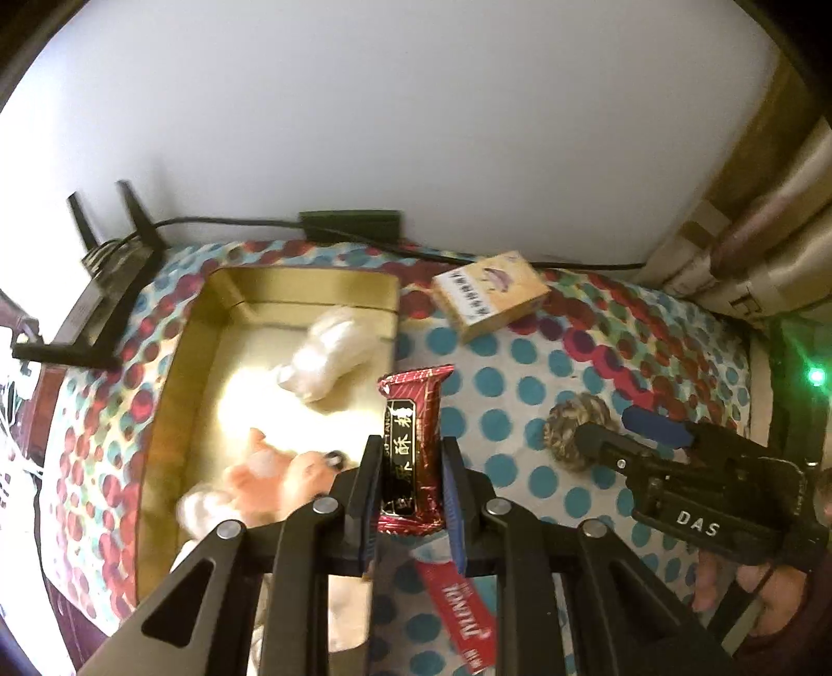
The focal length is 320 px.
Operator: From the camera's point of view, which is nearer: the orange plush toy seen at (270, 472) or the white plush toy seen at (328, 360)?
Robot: the orange plush toy
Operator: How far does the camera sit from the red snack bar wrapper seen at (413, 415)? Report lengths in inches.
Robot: approximately 4.4 inches
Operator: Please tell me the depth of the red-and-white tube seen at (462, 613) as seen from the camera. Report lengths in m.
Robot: approximately 0.162 metres
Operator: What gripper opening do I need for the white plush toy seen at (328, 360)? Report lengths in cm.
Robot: approximately 3.7 centimetres
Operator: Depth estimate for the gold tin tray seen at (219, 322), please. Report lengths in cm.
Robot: approximately 23.3 centimetres
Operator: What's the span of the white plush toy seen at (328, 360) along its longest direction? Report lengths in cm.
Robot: approximately 7.0 centimetres
